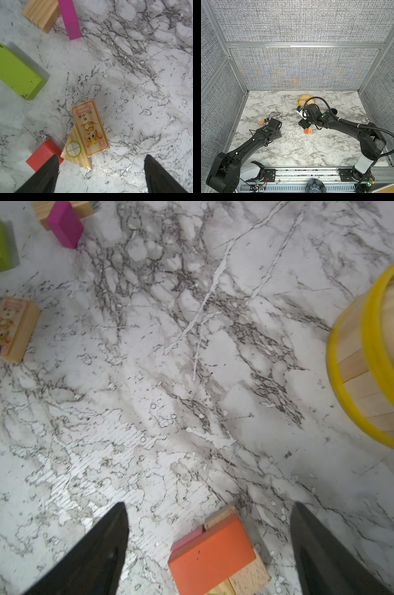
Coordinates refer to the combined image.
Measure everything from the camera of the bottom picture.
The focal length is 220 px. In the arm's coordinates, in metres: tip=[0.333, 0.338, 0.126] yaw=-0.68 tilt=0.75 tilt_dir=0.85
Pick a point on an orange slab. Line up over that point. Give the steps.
Orange slab: pixel (212, 556)
Where the gripper would land: (203, 484)
Offset right in the image ≈ 0.006 m
Offset up in the image ≈ -0.043 m
Image right, in the arm's axes = (cos(yaw), sin(yaw)) = (cos(-0.68), sin(-0.68)) = (0.778, -0.629)
Image up, in the arm's axes = (-sin(yaw), cos(yaw)) = (0.629, 0.778)
Move = offset right × image right + offset up × image up = 0.006 × (0.778, -0.629) + (-0.043) × (0.629, 0.778) = (-0.022, -0.037) m
Goal = tip + move = (0.333, 0.338) + (-0.022, -0.037) = (0.311, 0.301) m
Distance to move = √((-0.022)² + (-0.037)²) = 0.043 m
Lined up before moving (within 0.02 m)? 0.043 ≥ 0.02, so no
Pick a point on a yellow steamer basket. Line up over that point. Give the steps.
Yellow steamer basket: pixel (348, 391)
Where the gripper would land: (203, 484)
Offset right in the image ≈ 0.135 m
Offset up in the image ≈ 0.078 m
Image right, in the arm's axes = (cos(yaw), sin(yaw)) = (cos(-0.68), sin(-0.68)) = (0.778, -0.629)
Image up, in the arm's axes = (-sin(yaw), cos(yaw)) = (0.629, 0.778)
Move = offset right × image right + offset up × image up = 0.135 × (0.778, -0.629) + 0.078 × (0.629, 0.778) = (0.154, -0.024) m
Goal = tip + move = (0.333, 0.338) + (0.154, -0.024) = (0.487, 0.314) m
Distance to move = √(0.154² + (-0.024)²) = 0.156 m
Lined up before moving (within 0.02 m)? 0.156 ≥ 0.02, so no
